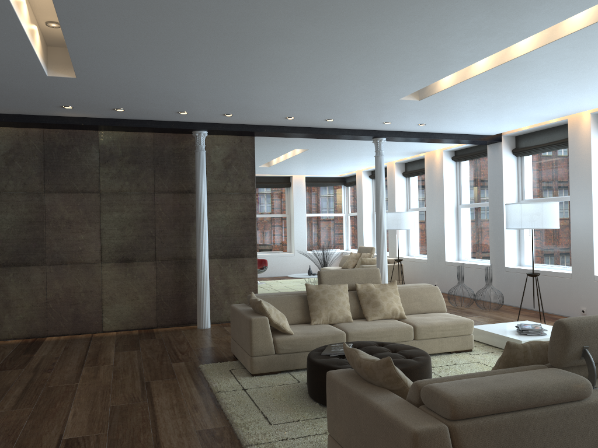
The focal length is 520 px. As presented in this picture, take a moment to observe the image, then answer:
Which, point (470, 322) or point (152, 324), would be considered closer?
point (470, 322)

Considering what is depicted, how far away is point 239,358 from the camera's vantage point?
543 cm

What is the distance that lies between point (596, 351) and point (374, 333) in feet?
9.17

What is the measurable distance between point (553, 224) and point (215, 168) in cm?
490

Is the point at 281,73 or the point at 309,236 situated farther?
the point at 309,236

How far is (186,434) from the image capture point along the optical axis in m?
3.67

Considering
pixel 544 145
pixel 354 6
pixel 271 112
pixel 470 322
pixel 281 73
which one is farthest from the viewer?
pixel 544 145

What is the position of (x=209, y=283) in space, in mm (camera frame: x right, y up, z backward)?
(-1368, -904, -7902)

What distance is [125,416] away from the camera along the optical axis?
4056 mm

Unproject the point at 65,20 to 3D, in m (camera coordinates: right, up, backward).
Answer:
(-1.71, 1.48, -3.78)

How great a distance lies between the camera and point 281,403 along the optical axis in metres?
4.22

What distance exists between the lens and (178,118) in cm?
719

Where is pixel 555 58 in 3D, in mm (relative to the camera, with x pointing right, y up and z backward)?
(2411, 1564, -4876)

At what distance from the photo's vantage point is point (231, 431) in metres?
3.71

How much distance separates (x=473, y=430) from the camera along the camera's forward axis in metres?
2.27

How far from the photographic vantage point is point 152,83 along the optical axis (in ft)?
17.9

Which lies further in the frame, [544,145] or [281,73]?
[544,145]

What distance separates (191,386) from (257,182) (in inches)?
431

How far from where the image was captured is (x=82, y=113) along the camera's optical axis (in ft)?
22.1

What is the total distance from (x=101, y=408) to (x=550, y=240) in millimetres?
7338

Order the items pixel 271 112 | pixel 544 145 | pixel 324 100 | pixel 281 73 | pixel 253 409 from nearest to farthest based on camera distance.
pixel 253 409 → pixel 281 73 → pixel 324 100 → pixel 271 112 → pixel 544 145

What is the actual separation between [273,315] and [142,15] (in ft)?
9.56

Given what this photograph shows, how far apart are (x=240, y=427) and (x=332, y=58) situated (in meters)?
3.24
